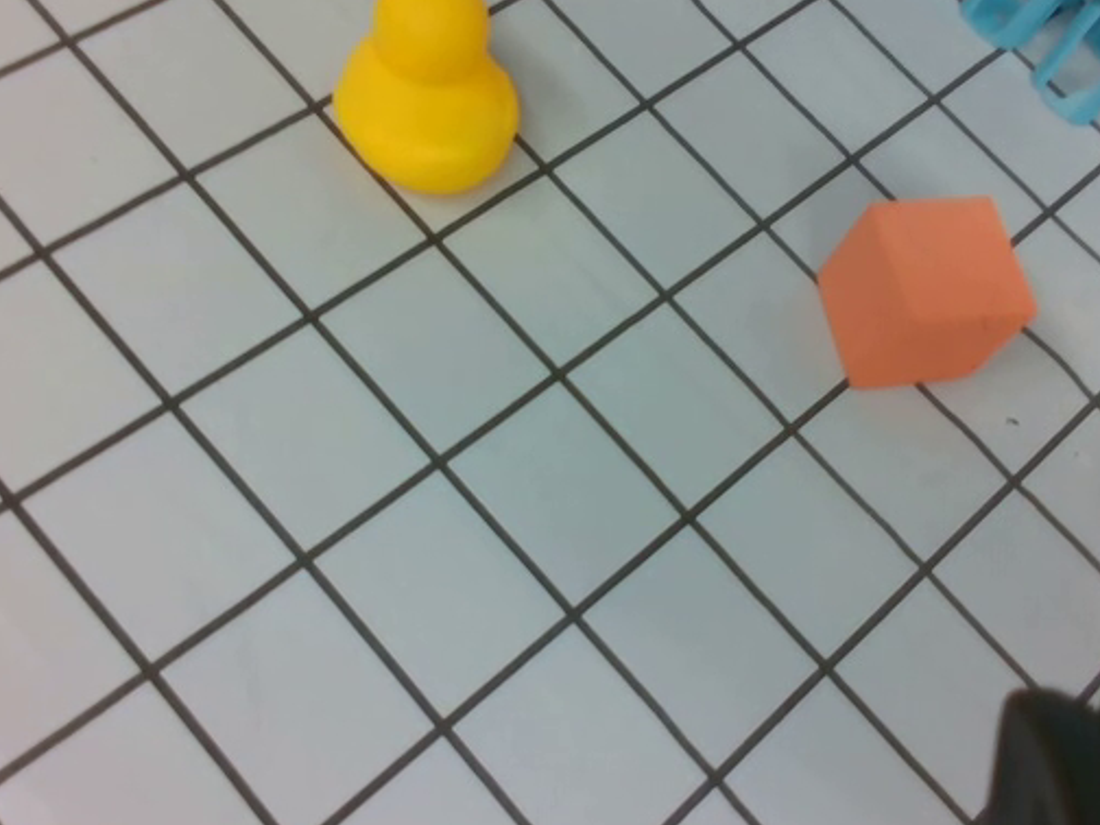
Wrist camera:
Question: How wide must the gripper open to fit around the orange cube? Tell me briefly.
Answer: To fit around the orange cube, the fingers should spread 5.0 centimetres.

